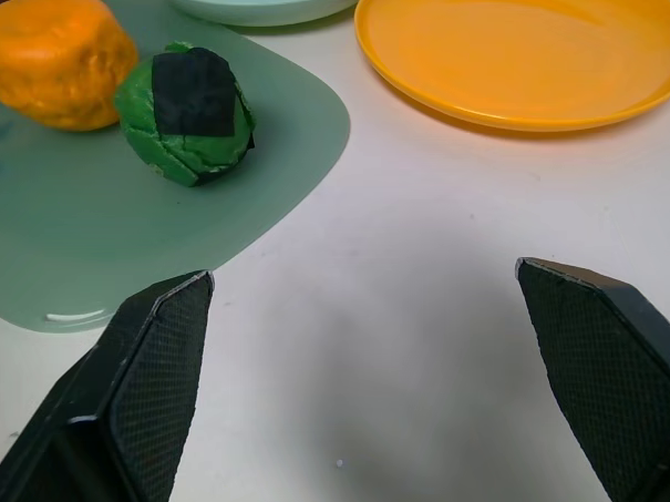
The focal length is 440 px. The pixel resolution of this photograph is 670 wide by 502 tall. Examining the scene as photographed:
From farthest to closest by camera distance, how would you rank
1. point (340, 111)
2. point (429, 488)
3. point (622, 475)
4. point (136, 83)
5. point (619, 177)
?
point (340, 111) → point (619, 177) → point (136, 83) → point (429, 488) → point (622, 475)

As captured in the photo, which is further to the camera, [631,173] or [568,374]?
[631,173]

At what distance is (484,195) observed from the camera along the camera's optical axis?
0.674ft

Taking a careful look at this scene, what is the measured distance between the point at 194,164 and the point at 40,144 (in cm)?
11.4

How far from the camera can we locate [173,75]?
6.91 inches

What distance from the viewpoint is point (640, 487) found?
2.53 inches

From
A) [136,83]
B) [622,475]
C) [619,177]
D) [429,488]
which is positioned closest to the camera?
[622,475]

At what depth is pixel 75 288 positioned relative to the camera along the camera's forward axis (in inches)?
7.03

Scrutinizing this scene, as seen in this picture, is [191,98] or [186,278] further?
[191,98]

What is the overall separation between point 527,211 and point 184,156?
0.500 feet

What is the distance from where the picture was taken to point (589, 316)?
7.6 cm

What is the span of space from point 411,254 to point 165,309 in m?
0.131

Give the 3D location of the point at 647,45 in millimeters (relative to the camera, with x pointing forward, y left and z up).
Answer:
(264, -185, 122)

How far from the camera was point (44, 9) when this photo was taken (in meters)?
0.206

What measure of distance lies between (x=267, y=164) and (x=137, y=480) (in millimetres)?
180

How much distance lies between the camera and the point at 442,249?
18.8cm

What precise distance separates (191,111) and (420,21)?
19.4 centimetres

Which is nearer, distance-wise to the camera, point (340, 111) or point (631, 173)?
point (631, 173)

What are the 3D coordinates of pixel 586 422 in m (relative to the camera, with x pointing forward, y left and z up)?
(0.077, -0.044, -0.030)

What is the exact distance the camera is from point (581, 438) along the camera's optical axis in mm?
78

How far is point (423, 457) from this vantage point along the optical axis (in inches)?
5.48

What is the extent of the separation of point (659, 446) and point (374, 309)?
0.377 ft

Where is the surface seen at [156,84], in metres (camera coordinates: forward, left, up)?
(0.172, 0.071, 0.066)
